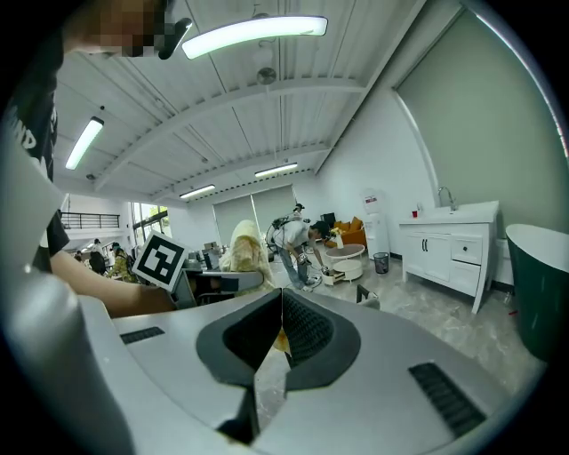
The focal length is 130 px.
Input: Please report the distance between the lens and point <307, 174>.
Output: 15.0 feet or so.
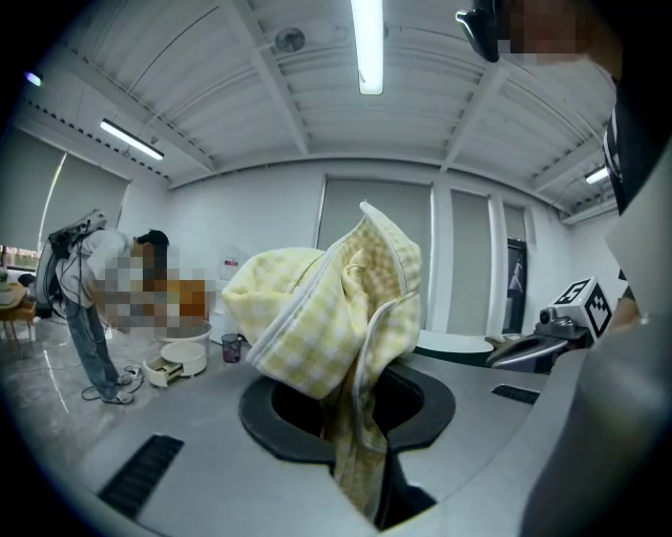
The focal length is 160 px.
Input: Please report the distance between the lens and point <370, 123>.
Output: 4.9 feet or so.
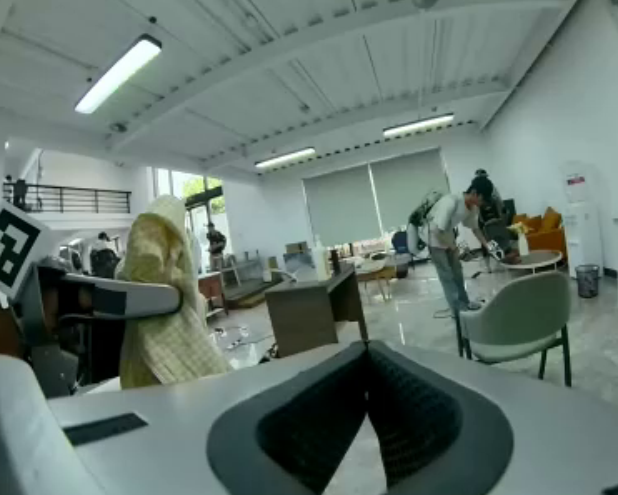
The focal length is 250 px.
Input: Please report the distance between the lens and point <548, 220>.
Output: 7.8 feet or so.
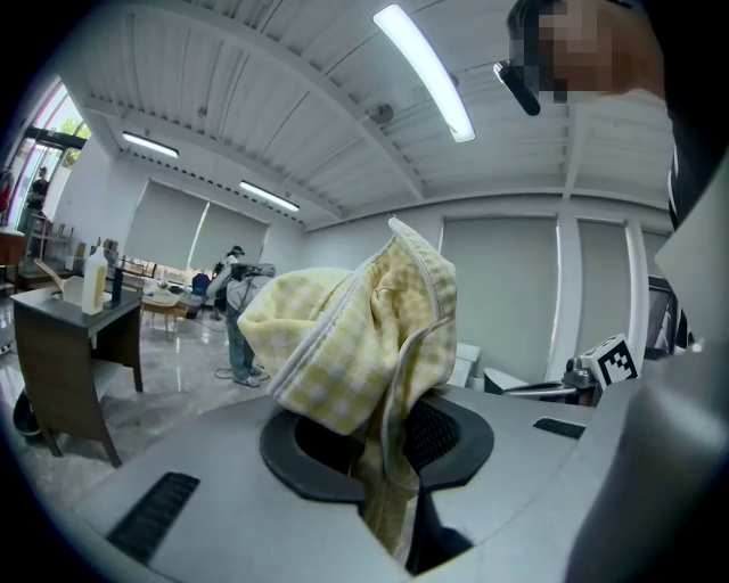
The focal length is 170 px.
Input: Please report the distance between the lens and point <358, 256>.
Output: 10.6 feet or so.
